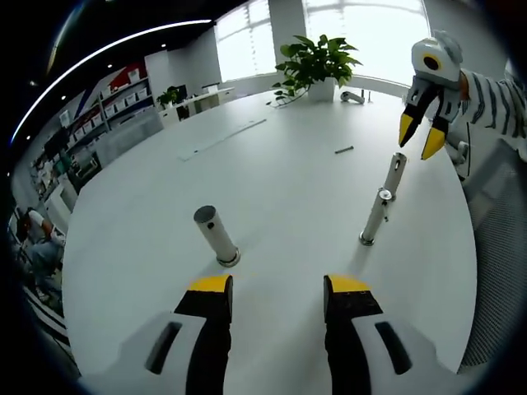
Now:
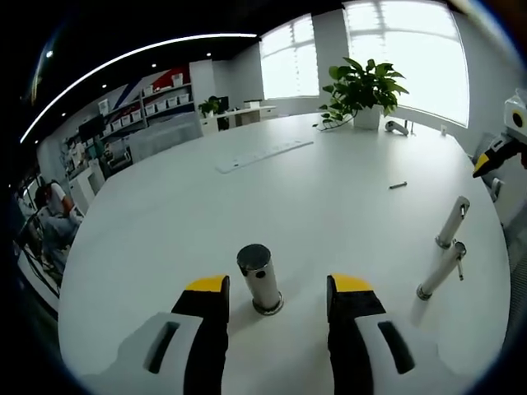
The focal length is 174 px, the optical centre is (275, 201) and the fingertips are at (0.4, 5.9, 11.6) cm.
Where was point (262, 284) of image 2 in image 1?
[215, 235]
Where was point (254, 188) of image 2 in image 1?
[214, 169]
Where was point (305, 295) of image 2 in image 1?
[257, 247]
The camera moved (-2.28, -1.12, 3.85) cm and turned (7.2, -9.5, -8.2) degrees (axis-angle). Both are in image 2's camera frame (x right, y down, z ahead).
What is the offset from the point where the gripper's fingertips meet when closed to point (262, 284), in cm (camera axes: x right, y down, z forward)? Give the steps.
In image 1: (215, 235)
Lens distortion: too large to triangulate
Estimated depth ≈ 9.5 cm
Right of the camera ≈ -0.7 cm
Down from the camera ≈ 5.0 cm
Offset = (right, down, depth) - fingertips = (-0.7, 5.0, 9.5) - (0.4, 5.9, 11.6) = (-1.1, -0.9, -2.1) cm
Between the fingers? yes
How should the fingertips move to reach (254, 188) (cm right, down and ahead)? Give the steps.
In image 1: (214, 169)
Lens distortion: small
Without the rotation = (214, 169) rotated by (-7.2, 9.5, 8.2) degrees = (249, 186)
Parallax in x = 249 - 254 = -5 px, too small to triangulate
Estimated depth ≈ 28.8 cm
Right of the camera ≈ -3.4 cm
Down from the camera ≈ -2.0 cm
Offset = (right, down, depth) - fingertips = (-3.4, -2.0, 28.8) - (0.4, 5.9, 11.6) = (-3.8, -7.9, 17.2) cm
Between the fingers? no
